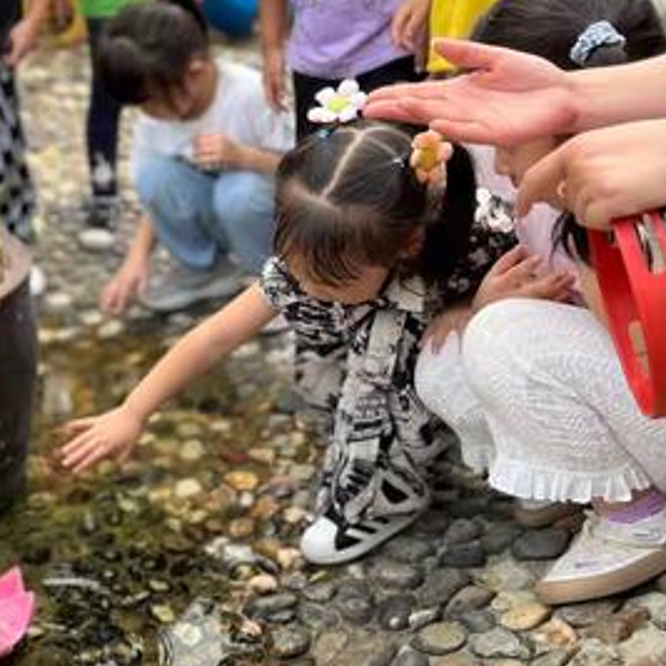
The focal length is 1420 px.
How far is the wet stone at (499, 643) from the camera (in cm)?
223.2
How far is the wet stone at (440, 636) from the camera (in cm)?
229.9
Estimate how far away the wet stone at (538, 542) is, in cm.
246.1
